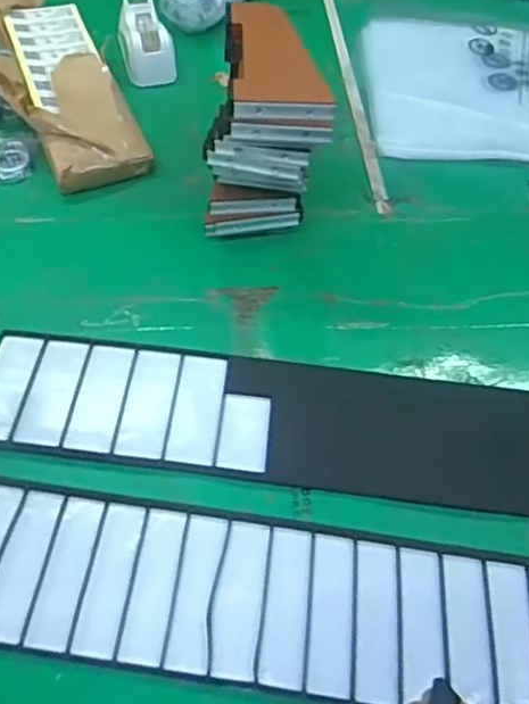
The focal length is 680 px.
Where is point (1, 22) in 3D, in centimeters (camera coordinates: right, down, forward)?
(-31.9, -39.8, 75.3)

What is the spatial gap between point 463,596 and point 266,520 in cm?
13.4

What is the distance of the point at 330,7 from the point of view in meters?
0.880

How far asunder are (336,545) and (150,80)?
0.537 metres

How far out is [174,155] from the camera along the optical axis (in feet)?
2.267

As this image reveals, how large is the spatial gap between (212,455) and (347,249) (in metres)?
0.253

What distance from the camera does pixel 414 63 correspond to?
2.633 ft

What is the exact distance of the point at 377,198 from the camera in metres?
0.686

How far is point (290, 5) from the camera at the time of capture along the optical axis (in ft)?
2.945

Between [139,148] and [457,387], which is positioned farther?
[139,148]

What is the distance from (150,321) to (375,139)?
33.7 cm

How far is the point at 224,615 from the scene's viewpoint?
47.1 centimetres

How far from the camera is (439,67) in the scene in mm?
804

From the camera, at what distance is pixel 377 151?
0.719 metres

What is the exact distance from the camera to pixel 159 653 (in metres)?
0.457

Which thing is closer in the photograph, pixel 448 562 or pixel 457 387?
pixel 448 562

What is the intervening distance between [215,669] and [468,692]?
15.1 centimetres

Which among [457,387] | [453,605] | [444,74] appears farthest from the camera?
[444,74]

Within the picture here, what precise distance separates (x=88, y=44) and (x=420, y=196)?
1.413 feet

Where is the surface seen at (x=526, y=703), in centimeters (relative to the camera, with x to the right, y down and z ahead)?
(15.4, 19.9, 46.1)

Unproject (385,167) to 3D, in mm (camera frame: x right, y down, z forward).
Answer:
(130, -200, 708)

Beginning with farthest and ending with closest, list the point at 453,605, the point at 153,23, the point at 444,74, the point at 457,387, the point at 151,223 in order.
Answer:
1. the point at 444,74
2. the point at 153,23
3. the point at 151,223
4. the point at 457,387
5. the point at 453,605

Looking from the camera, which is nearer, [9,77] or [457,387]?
[457,387]
